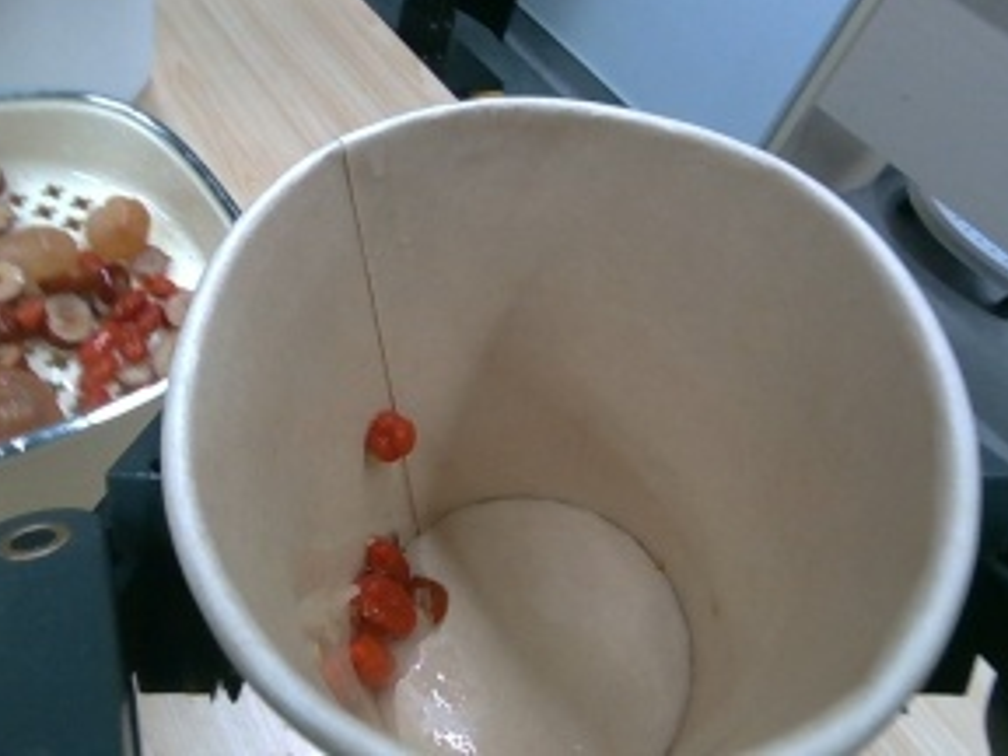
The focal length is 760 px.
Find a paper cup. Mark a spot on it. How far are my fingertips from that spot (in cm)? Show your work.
Where the fingertips would meet: pixel (519, 380), depth ≈ 11.2 cm
Paper cup: pixel (547, 274), depth ≈ 11.9 cm
Forward = object depth - fingertip depth = 11.9 - 11.2 = 0.7 cm
Right of the fingertips ≈ 0.5 cm
Down from the fingertips ≈ -1.6 cm
Straight-line distance = sqrt(forward^2 + right^2 + down^2) = sqrt(0.7^2 + 0.5^2 + (-1.6)^2) = 1.8 cm
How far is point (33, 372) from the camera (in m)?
0.215
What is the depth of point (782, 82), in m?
1.434
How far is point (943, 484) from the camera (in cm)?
6.6
